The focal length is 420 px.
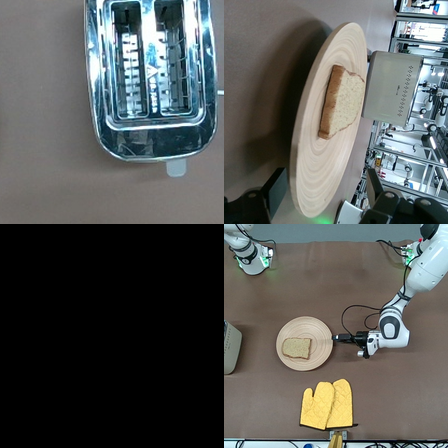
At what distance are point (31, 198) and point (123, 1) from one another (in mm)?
377

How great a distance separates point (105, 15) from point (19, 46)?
240 mm

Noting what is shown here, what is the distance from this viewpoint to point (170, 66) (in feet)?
1.759

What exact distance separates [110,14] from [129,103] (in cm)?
14.5

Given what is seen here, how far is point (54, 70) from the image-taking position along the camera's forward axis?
0.695 meters

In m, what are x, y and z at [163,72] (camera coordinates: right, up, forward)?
(0.066, 0.050, 0.530)

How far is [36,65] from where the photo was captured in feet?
2.286

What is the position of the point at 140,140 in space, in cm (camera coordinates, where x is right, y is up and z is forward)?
(3.5, -3.5, 50.6)

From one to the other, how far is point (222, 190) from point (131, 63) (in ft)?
0.852

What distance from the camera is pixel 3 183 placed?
70.9 centimetres

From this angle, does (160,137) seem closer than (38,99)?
Yes

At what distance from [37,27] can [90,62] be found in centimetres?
22.3

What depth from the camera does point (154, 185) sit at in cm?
69.5

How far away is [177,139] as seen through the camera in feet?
1.652

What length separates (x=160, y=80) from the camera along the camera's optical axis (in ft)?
1.724

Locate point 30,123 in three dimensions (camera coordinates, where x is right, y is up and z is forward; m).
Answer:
(-0.135, -0.019, 0.702)

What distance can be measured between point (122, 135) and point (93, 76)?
80 millimetres

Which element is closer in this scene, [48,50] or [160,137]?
[160,137]

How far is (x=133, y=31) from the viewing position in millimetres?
612

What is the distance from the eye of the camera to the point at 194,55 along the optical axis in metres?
0.506
